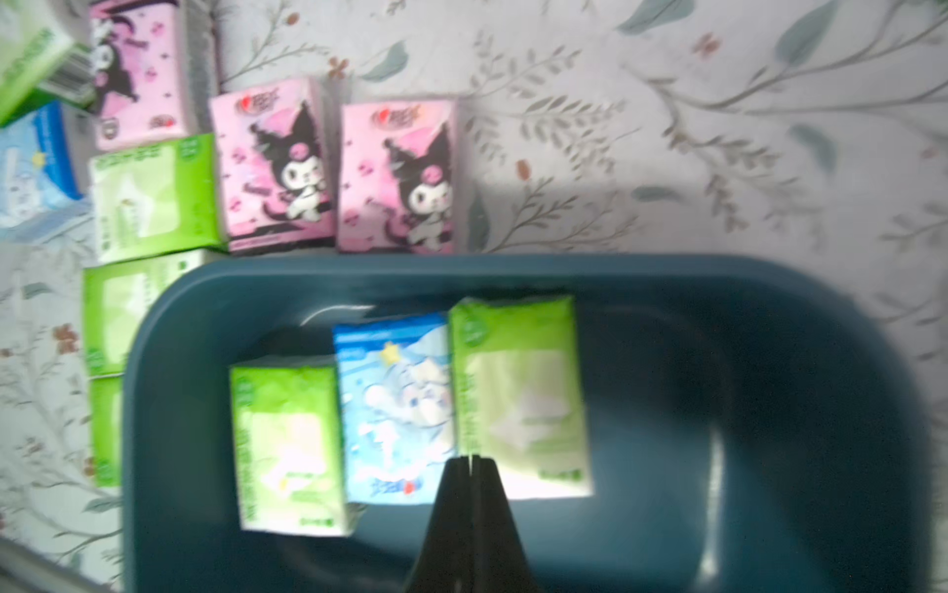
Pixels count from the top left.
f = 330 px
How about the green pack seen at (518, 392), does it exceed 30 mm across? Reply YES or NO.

YES

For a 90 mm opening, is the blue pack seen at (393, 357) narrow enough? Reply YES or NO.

YES

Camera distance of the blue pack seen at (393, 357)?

139 mm

